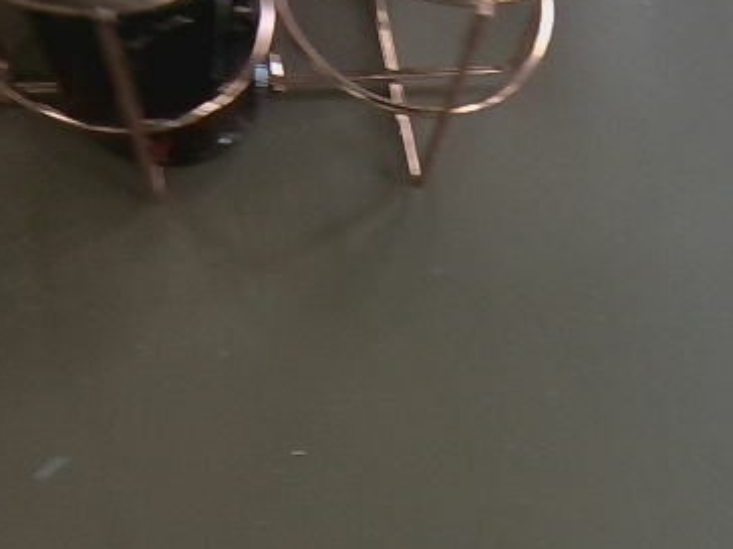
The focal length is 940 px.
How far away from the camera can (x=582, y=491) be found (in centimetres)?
32.8

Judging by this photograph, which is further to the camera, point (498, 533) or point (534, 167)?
point (534, 167)

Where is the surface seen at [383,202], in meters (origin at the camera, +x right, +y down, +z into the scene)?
(0.007, -0.027, 0.354)

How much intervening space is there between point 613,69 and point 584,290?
3.91 inches

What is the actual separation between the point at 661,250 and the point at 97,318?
0.211 meters

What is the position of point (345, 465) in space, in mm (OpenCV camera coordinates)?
(-7, 67, 325)

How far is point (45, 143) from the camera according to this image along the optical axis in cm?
35.0

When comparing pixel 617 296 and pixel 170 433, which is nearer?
pixel 170 433

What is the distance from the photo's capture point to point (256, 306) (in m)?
0.339

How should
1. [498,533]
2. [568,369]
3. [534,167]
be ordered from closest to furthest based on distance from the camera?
[498,533] → [568,369] → [534,167]

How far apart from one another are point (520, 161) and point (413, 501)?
0.140 meters

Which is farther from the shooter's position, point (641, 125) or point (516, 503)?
point (641, 125)

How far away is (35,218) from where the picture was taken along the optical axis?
343 mm

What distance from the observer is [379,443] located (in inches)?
12.93

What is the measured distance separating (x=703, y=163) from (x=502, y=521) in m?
0.169

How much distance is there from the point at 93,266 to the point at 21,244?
2.5 centimetres

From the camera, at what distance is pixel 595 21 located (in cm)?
39.5

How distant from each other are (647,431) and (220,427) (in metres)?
0.154

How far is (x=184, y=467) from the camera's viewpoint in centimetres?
32.3

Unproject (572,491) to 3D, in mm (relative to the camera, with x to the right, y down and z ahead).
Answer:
(74, 78, 328)

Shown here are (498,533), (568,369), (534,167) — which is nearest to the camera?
(498,533)

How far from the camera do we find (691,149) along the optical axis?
0.378 meters

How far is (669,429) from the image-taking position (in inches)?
13.28
